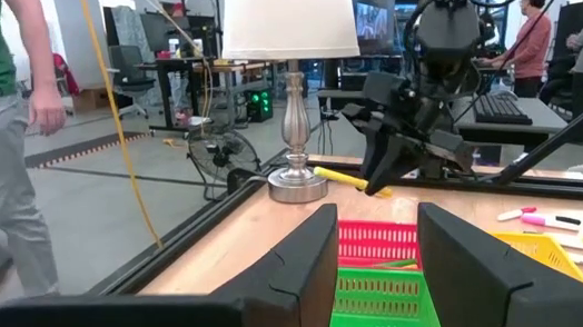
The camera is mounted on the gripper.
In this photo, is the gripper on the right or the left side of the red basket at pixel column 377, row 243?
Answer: left
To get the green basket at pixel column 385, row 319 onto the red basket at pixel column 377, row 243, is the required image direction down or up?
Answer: up
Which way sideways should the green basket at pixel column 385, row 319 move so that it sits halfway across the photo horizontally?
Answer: left
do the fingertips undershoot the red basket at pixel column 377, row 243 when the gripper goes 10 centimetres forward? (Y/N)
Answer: Y
